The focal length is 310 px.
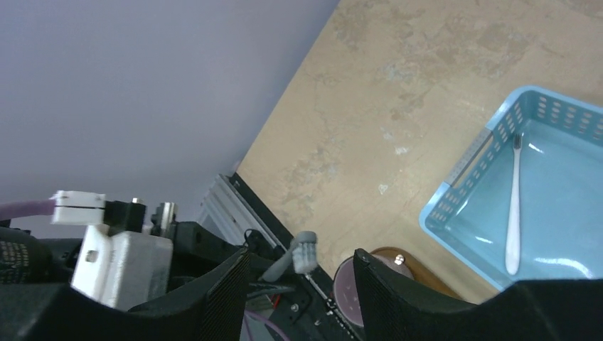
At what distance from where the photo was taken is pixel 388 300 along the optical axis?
0.080 m

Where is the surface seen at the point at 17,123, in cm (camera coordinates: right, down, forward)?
(-45.1, -8.0, 47.5)

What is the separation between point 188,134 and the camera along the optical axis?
66.6 cm

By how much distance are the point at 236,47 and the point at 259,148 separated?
0.224 metres

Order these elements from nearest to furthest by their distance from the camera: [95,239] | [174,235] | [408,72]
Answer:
[95,239]
[174,235]
[408,72]

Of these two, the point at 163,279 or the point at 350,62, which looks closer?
the point at 163,279

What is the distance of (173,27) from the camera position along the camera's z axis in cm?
53.7

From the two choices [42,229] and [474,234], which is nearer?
[474,234]

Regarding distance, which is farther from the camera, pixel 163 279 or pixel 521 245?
pixel 521 245

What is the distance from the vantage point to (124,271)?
0.134m

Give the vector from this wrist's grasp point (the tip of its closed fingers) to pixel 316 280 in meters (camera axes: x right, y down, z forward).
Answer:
(0.021, 0.163, 0.428)

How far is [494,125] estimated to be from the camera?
36.3 centimetres

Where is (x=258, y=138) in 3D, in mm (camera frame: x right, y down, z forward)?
(-115, -86, 735)

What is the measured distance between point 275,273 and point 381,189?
311 millimetres

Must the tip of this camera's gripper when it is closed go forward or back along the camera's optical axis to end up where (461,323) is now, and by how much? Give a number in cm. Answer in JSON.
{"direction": "back", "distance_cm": 10.0}

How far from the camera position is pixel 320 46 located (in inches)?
26.64

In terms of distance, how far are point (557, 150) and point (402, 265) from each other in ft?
0.812

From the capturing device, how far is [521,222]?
0.394 m

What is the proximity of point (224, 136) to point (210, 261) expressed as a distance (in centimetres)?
54.6

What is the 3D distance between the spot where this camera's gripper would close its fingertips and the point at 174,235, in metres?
0.102

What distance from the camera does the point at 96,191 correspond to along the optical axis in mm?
609

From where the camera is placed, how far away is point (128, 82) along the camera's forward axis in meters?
0.540

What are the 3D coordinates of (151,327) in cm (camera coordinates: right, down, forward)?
(-2.4, 2.4, 4.7)

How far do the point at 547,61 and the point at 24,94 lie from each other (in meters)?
0.760

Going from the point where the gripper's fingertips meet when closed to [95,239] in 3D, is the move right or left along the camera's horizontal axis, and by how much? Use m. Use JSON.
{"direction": "left", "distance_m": 0.097}

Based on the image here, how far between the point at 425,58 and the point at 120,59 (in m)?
0.516

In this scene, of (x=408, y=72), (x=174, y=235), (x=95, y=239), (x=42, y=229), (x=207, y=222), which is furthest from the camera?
(x=207, y=222)
